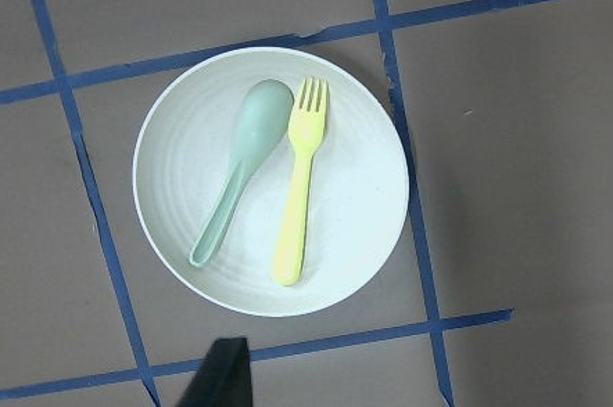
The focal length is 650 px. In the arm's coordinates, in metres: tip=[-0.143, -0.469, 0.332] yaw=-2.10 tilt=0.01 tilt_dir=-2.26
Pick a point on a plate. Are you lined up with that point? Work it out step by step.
Plate: at (358, 197)
Going straight down, the gripper lands at: (417, 153)
Error right in the picture ≈ -0.045 m
Error up in the picture ≈ -0.032 m
Picture right, in the arm's axes = (cos(yaw), sin(yaw)) = (cos(-2.10), sin(-2.10)) = (-0.505, -0.863)
Picture up, in the arm's axes = (-sin(yaw), cos(yaw)) = (0.863, -0.505)
Move = error right × picture right + error up × picture up = -0.045 × (-0.505, -0.863) + (-0.032) × (0.863, -0.505) = (-0.005, 0.055) m
Target = tip + move = (-0.143, -0.469) + (-0.005, 0.055) = (-0.148, -0.414) m
Length of the move = √((-0.005)² + 0.055²) = 0.055 m
Lined up (within 0.02 m)? 0.055 ≥ 0.02, so no
